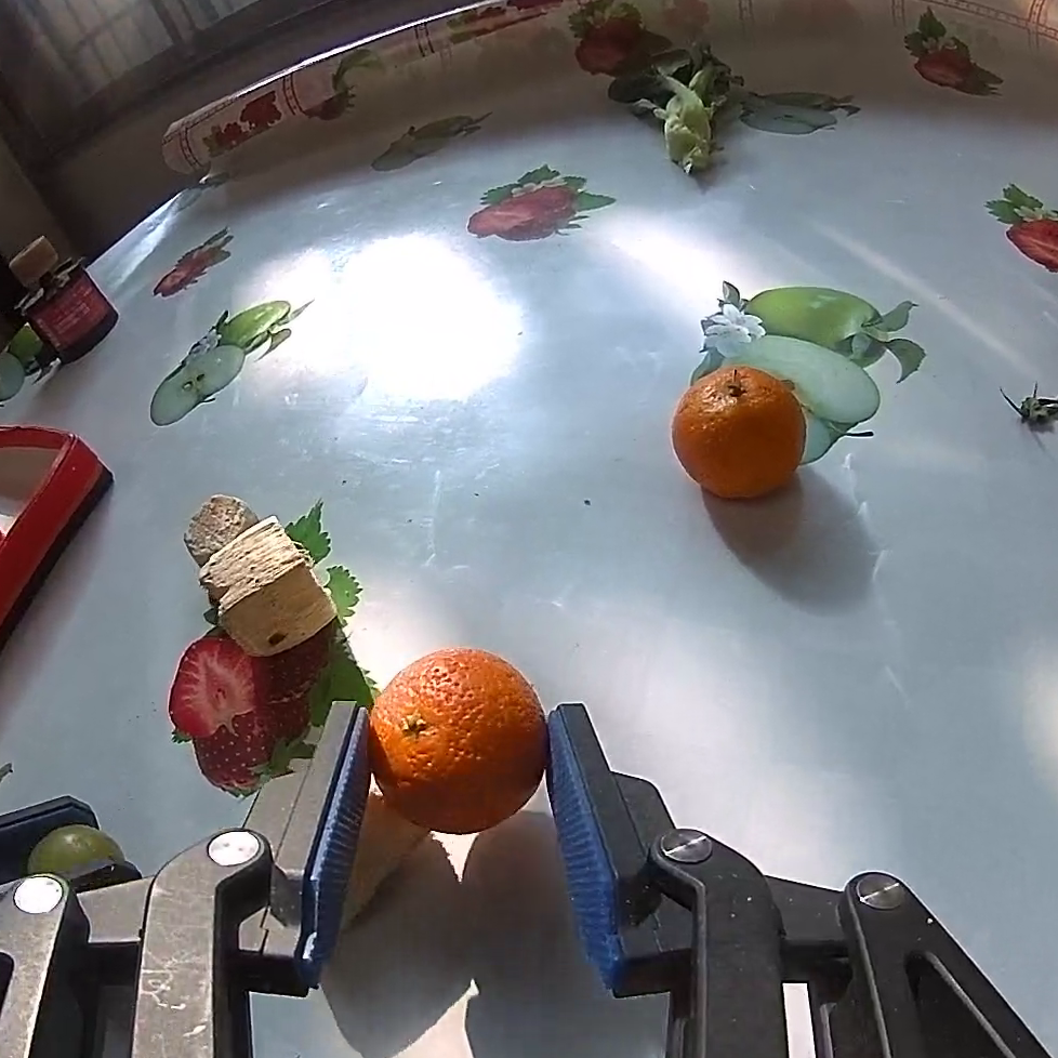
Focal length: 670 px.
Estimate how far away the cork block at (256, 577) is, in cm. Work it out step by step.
Real span: about 3.4 cm
Edge pixels: (235, 538), (293, 646)
Span in pixels = sqrt((293 - 235)^2 + (646 - 538)^2) = 123 px
Depth = focal length * real span / span in pixels = 670 * 3.4 / 123 = 18.5 cm
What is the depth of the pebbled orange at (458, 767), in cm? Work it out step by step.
Real span: about 3.5 cm
Edge pixels: (458, 648), (458, 833)
Span in pixels = 833 - 648 = 185 px
Depth = focal length * real span / span in pixels = 670 * 3.5 / 185 = 12.7 cm
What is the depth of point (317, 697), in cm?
17.8
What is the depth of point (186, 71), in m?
1.265
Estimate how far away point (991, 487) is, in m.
0.140
